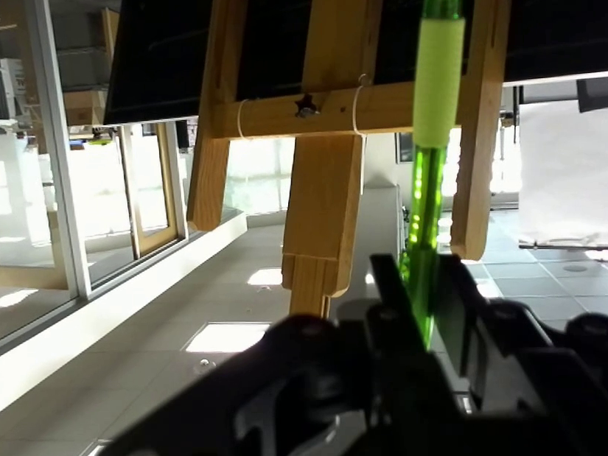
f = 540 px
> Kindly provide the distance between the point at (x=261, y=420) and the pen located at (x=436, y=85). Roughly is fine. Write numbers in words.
nine centimetres
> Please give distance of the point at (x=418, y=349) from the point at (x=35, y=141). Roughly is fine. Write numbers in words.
five hundred nine centimetres
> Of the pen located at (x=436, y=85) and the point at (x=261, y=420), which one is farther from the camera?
the pen located at (x=436, y=85)
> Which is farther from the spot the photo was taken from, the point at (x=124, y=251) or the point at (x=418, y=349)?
the point at (x=124, y=251)
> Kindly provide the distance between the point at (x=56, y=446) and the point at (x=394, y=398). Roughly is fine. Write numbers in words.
three hundred eighty-four centimetres
